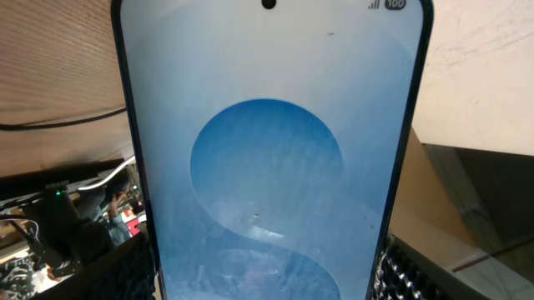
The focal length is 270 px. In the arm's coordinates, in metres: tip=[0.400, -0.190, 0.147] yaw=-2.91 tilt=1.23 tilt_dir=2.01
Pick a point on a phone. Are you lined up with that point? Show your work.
Phone: pixel (271, 82)
Spot straight below the gripper: (266, 246)
Error right in the picture ≈ 0.028 m
Error up in the picture ≈ 0.021 m
Picture right, in the arm's axes = (cos(yaw), sin(yaw)) = (cos(-2.91), sin(-2.91)) = (-0.973, -0.230)
Picture up, in the arm's axes = (-sin(yaw), cos(yaw)) = (0.230, -0.973)
Move = error right * picture right + error up * picture up = 0.028 * (-0.973, -0.230) + 0.021 * (0.230, -0.973) = (-0.022, -0.027) m
Goal = tip + move = (0.400, -0.190) + (-0.022, -0.027) = (0.378, -0.217) m
Length of the move = sqrt((-0.022)^2 + (-0.027)^2) = 0.035 m
Lined up (within 0.02 m)? 0.035 >= 0.02, so no
